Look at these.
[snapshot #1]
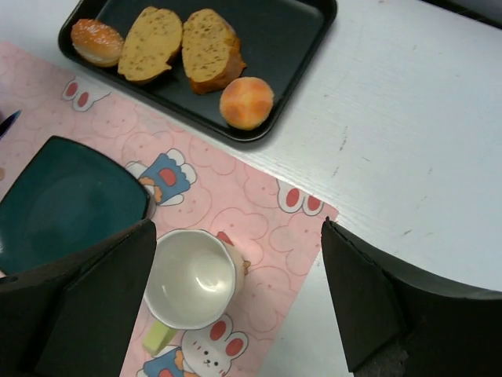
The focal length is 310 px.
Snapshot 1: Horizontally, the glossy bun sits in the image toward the left.
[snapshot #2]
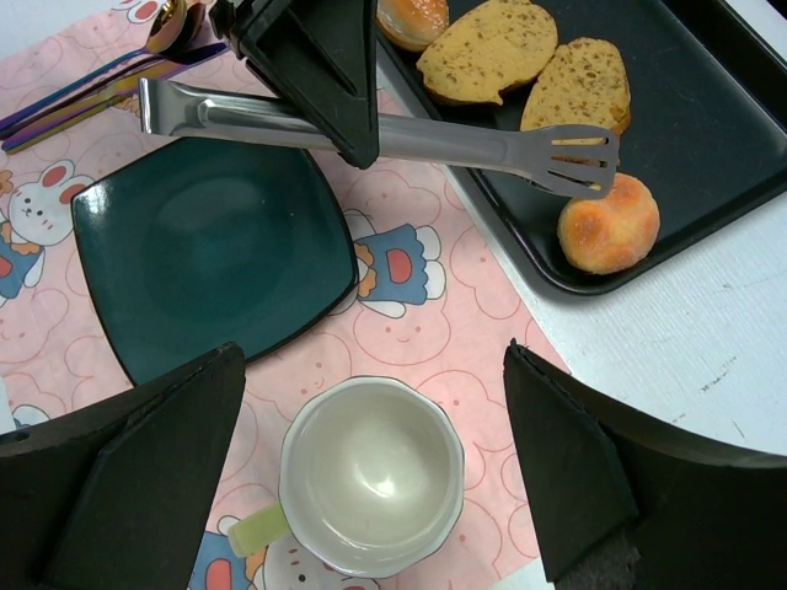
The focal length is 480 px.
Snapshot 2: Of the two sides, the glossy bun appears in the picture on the right.
